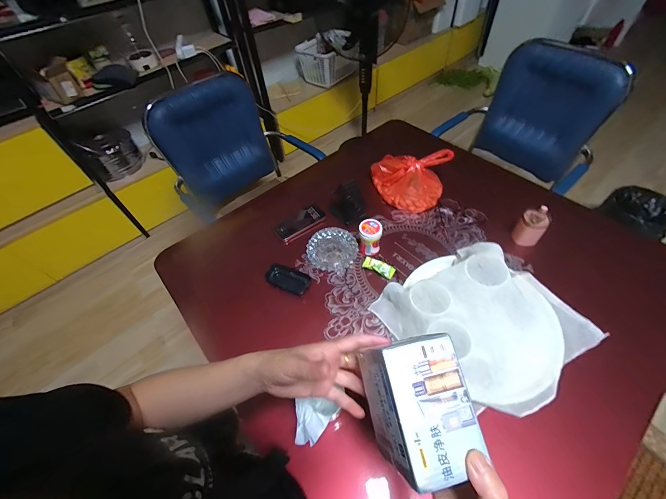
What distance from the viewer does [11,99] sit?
1.161 meters

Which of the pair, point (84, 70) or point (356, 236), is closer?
point (356, 236)

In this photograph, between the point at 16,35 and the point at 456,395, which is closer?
the point at 456,395

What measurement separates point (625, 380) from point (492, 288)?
297 mm

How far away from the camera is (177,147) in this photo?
111.8cm

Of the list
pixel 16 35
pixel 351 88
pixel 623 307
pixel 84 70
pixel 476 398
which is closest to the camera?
pixel 476 398

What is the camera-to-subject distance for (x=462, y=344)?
51.7 centimetres

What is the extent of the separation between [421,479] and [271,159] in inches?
53.05

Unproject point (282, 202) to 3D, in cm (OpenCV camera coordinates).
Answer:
(-16.8, -15.7, 96.6)

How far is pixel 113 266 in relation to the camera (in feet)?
5.468

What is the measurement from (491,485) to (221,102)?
4.143ft

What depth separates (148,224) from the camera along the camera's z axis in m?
1.752

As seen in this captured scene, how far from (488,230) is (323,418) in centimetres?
71.3

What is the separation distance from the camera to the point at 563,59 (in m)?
1.033

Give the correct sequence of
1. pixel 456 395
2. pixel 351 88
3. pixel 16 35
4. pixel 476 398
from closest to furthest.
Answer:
pixel 456 395 < pixel 476 398 < pixel 16 35 < pixel 351 88

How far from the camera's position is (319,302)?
683 millimetres

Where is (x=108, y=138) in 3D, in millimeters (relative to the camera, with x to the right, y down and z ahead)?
(-1132, -563, 1471)

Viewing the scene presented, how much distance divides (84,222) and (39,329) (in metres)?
0.589

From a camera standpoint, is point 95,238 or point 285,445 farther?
point 95,238

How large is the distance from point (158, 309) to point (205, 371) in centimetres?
144.6

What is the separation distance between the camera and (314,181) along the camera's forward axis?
0.989 meters

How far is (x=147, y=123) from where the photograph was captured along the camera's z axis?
1026 millimetres

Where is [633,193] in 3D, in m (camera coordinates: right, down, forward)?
(1.497, -0.277, 1.451)
